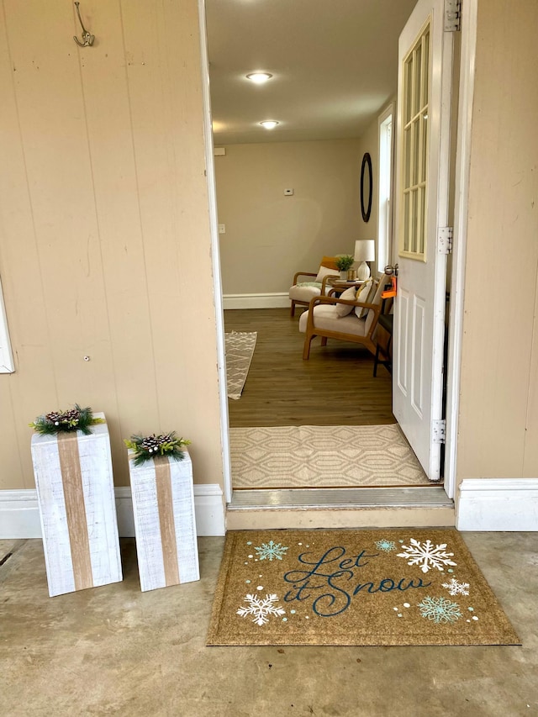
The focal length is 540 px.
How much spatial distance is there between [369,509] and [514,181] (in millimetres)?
1432

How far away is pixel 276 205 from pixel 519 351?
666cm

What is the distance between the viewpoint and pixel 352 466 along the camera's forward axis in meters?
2.72

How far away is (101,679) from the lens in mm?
1589

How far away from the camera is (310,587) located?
1.95 metres

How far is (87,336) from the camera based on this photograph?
7.30ft

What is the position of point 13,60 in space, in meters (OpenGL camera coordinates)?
(-0.94, 1.10, -1.99)

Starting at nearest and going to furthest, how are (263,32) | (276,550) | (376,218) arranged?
(276,550) < (263,32) < (376,218)

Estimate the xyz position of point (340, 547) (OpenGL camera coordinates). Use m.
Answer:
(0.29, -0.77, -2.19)

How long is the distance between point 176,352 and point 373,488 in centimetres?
108

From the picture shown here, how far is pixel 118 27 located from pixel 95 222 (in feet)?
2.31

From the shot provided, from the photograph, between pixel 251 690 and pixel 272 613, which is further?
pixel 272 613

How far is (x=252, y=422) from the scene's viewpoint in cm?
344

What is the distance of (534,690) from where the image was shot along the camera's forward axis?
4.92 feet

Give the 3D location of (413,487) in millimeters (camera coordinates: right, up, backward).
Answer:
(652, -582, -2438)

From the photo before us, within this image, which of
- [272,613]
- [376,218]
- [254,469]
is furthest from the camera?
[376,218]

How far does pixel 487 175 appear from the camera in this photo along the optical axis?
6.66 feet

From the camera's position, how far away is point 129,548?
7.52 feet

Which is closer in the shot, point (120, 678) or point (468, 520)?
point (120, 678)

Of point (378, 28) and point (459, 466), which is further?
point (378, 28)

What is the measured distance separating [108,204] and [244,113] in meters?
4.70

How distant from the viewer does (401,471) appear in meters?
2.62

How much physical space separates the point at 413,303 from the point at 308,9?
6.68 ft
